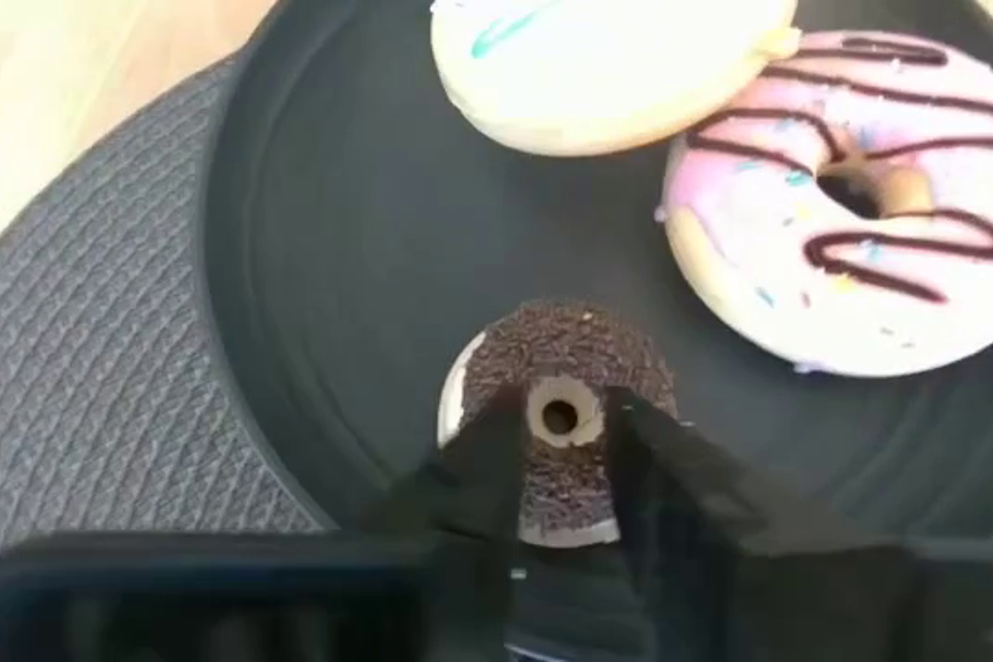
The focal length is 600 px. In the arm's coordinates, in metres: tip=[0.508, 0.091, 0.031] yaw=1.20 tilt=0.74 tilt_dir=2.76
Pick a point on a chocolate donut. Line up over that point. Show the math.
Chocolate donut: pixel (559, 414)
Going straight down, the gripper lands at: (561, 433)
Error right in the picture ≈ 0.000 m
Error up in the picture ≈ 0.003 m
Picture right, in the arm's axes = (cos(yaw), sin(yaw)) = (cos(1.20), sin(1.20)) = (0.362, 0.932)
Picture up, in the arm's axes = (-sin(yaw), cos(yaw)) = (-0.932, 0.362)
Move = error right * picture right + error up * picture up = 0.000 * (0.362, 0.932) + 0.003 * (-0.932, 0.362) = (-0.003, 0.001) m
Target = tip + move = (0.508, 0.091) + (-0.003, 0.001) = (0.505, 0.092) m
Distance to move = sqrt((-0.003)^2 + 0.001^2) = 0.003 m
Already lined up (within 0.02 m)? 0.003 < 0.02, so yes
